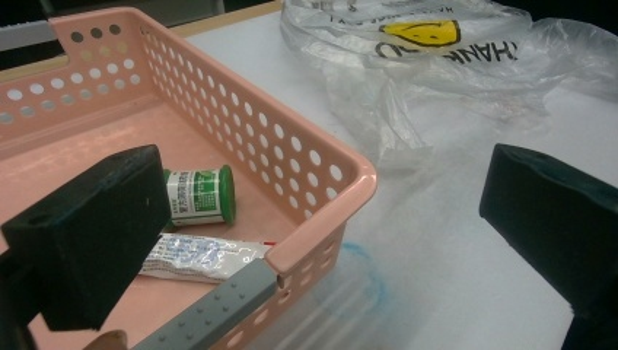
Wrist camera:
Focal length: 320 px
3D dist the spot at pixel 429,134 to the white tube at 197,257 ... 22.7 centimeters.
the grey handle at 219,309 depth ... 9.5 centimeters.
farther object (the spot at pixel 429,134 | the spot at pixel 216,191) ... The spot at pixel 429,134.
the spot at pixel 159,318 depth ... 17.1 centimeters.
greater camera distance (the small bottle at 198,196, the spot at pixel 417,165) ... The spot at pixel 417,165.
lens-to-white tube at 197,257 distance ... 18.3 centimeters.
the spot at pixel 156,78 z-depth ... 30.1 centimeters.
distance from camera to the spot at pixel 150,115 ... 29.9 centimeters.
